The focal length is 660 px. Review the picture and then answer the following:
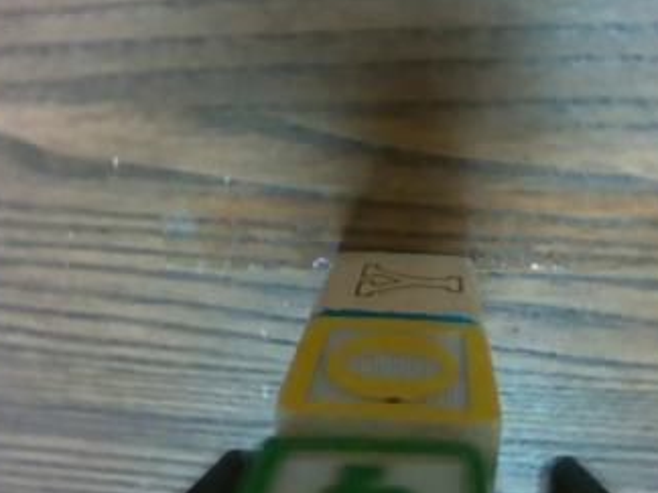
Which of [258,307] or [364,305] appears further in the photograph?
[258,307]

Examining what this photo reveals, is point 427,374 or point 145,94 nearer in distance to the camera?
point 427,374

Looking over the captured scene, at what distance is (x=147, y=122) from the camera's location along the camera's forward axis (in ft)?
0.47

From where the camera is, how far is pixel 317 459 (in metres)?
0.08

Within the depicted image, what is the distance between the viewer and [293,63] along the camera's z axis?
0.13 metres

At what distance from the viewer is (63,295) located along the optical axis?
160mm

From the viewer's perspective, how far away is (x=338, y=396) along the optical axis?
91 mm

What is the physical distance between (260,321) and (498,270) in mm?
55

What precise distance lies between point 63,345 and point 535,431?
0.371 feet

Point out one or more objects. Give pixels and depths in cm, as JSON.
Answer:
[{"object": "tower", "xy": [392, 374], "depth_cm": 9.5}]

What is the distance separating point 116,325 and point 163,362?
0.044 feet

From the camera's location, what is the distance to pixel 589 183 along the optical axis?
0.13 m

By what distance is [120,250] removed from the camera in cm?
15.4

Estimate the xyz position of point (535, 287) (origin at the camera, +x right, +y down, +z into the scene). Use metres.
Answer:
(0.045, 0.009, 0.139)

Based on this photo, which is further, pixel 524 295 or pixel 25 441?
pixel 25 441

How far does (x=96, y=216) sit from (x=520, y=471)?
0.11 metres

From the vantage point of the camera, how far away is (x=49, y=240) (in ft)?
0.51

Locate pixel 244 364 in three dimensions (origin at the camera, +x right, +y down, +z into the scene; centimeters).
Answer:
(-1.9, 2.7, 15.8)
